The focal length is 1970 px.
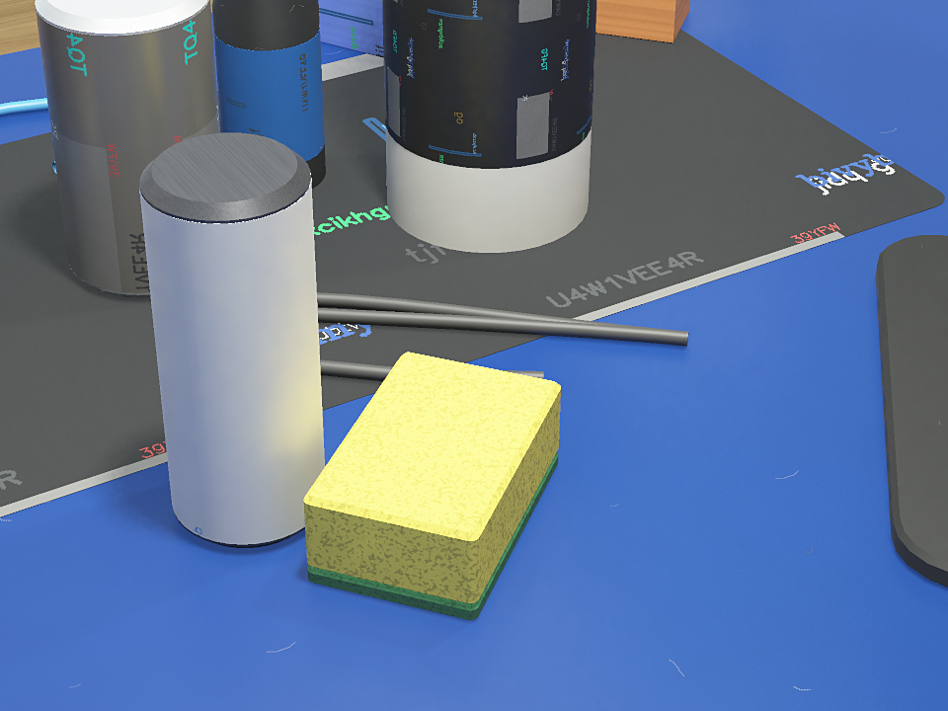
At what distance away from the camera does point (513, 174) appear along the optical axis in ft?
2.648

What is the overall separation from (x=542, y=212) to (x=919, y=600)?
0.254 metres

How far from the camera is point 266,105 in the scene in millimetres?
839

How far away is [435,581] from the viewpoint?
632mm

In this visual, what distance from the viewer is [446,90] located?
0.788 metres

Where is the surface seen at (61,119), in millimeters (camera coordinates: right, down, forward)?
(-158, -90, 758)

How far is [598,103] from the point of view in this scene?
3.089ft

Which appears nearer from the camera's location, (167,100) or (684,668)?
(684,668)

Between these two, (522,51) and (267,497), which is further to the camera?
(522,51)

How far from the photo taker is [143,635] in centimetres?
63.1

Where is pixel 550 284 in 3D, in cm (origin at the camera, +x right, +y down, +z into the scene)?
(3.1, -2.9, 80.6)

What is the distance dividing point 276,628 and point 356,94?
1.247 ft

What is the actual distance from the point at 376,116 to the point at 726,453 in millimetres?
297

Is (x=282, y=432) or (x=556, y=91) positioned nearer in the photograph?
(x=282, y=432)

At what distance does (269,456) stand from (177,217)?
9.2 cm

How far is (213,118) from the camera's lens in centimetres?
77.5

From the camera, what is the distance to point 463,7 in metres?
0.766
